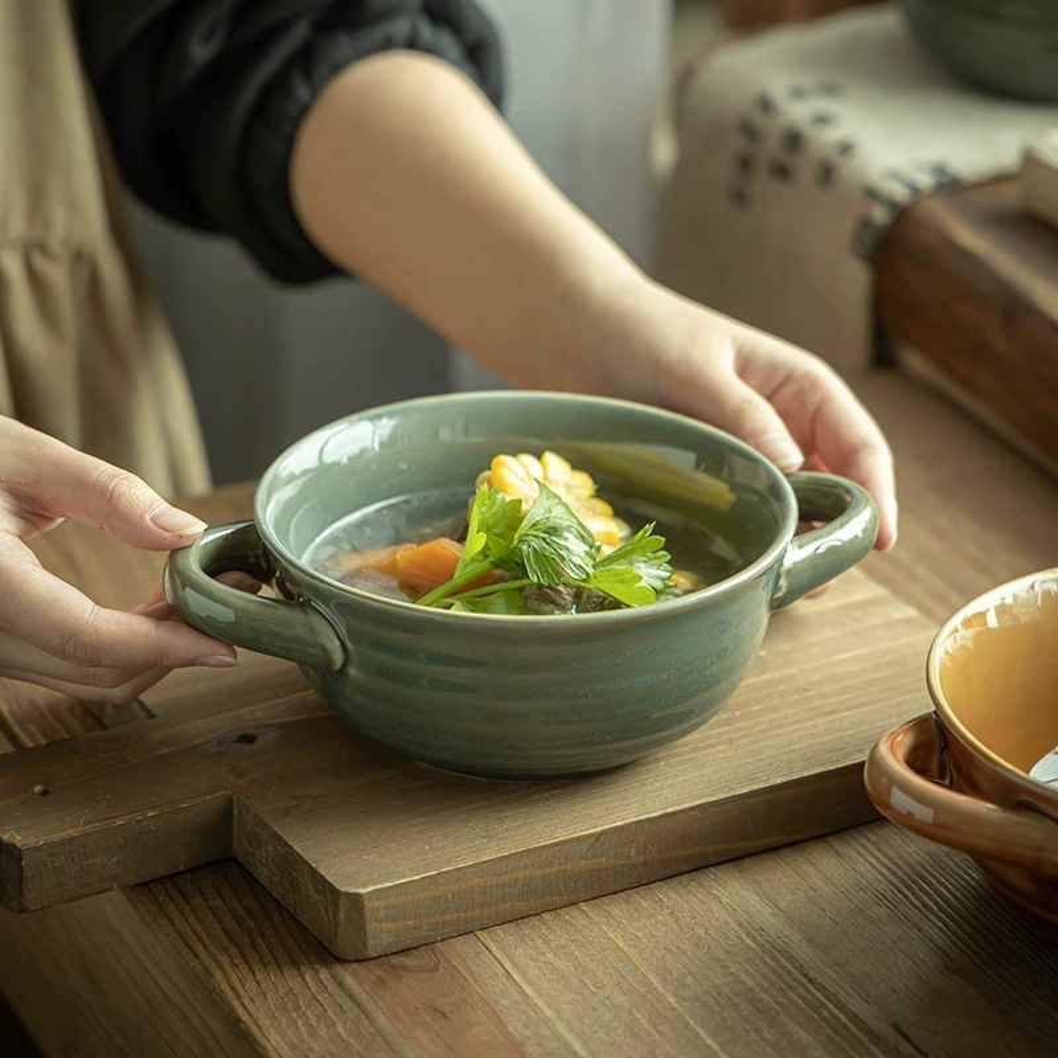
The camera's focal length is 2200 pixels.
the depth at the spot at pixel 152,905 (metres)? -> The camera is 0.663 metres from the spot at pixel 152,905.
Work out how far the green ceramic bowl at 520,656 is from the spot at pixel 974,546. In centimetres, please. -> About 32.1 centimetres.
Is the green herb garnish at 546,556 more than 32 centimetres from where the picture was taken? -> Yes.
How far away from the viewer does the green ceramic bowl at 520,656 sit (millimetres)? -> About 627 millimetres from the camera.
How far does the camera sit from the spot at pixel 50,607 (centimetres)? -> I'd say 67.5 centimetres.
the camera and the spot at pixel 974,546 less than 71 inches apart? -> Yes.
